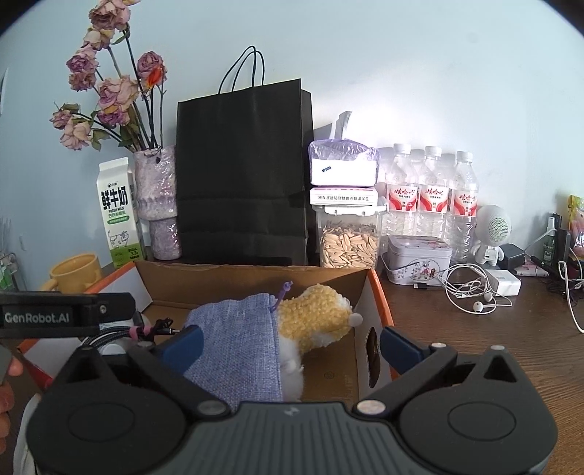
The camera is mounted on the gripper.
depth diff the point at (516, 271) - the point at (300, 346):
18.6 cm.
lens-to-point at (455, 268) distance:
41.7 cm.
the point at (277, 164) range from camera:
42.0 cm.
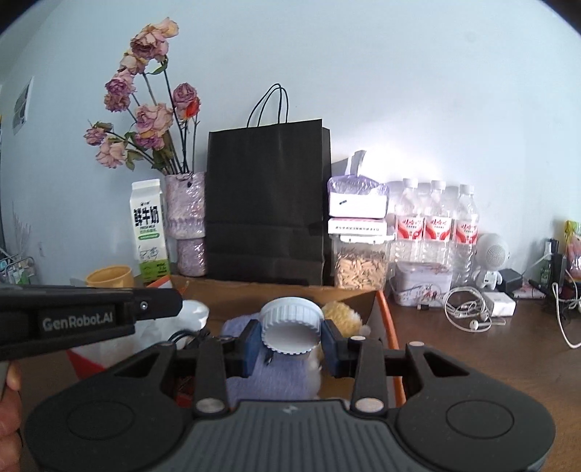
depth diff the point at (238, 103) - the point at (505, 240):
15.3 cm.
lens-to-point at (303, 161) distance:
48.2 cm.
the point at (275, 266) range from camera:
53.4 cm.
